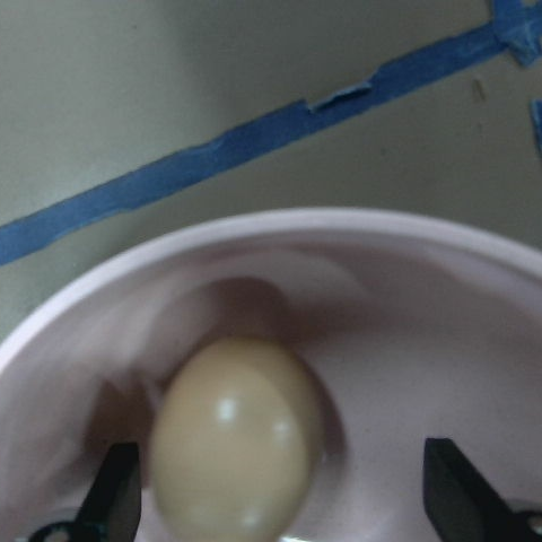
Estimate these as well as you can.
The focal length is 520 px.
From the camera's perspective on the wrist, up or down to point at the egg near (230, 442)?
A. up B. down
A
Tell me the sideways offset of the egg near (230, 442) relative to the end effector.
1.5 cm left.
